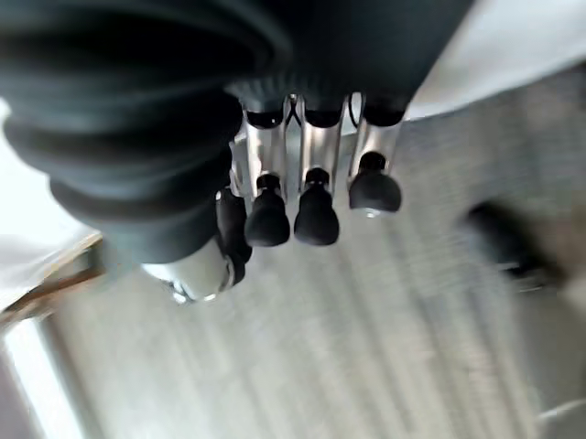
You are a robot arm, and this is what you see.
**Am I right that the surface at (246, 323) is closer to the camera than the surface at (446, 377), or not? Yes or no?**
no

**The surface at (133, 345) from the surface at (246, 323), distance?**
461 mm

**Which is farther away in this picture, the surface at (37, 184) or the surface at (133, 345)?**
the surface at (133, 345)

**Is it more than 50 mm from the camera to the surface at (276, 193)? Yes or no?**
yes

**From where this photo was taken, how far away is the surface at (428, 144)?**
452 mm

